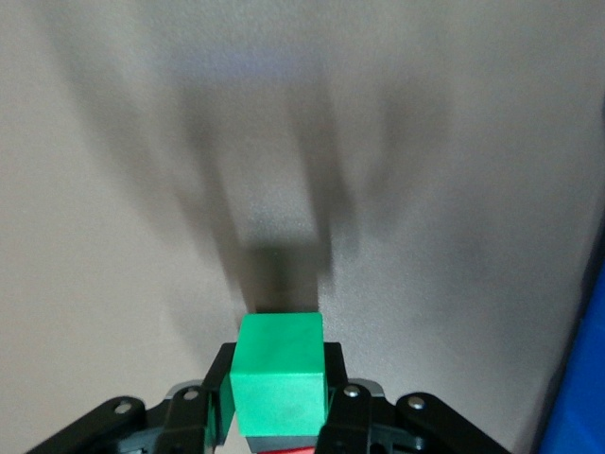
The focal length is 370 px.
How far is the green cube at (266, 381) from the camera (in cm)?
13.4
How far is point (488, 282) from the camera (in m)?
0.18
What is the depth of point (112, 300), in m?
0.18
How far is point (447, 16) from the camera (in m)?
0.13
